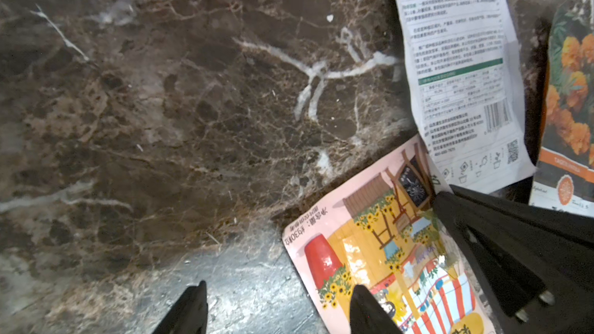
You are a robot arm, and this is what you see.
<question>Which way should you move, and how far in each direction, so you point directly at the orange-flower packet near (566, 124)?</question>
<answer>You'd go 9.7in right and 0.4in up.</answer>
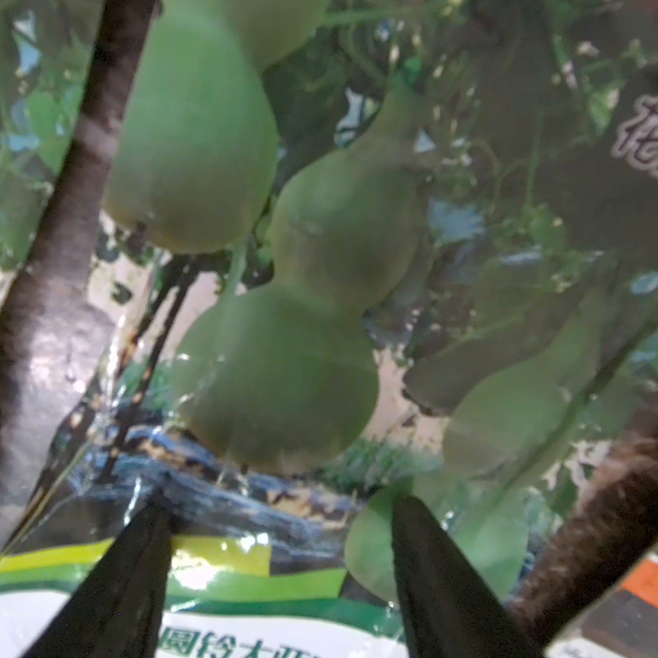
<question>Which way should you move, and how far in each direction, so you point directly at the gourd packet near (445, 195)?</question>
<answer>You'd go 1.1in right and 2.6in up.</answer>
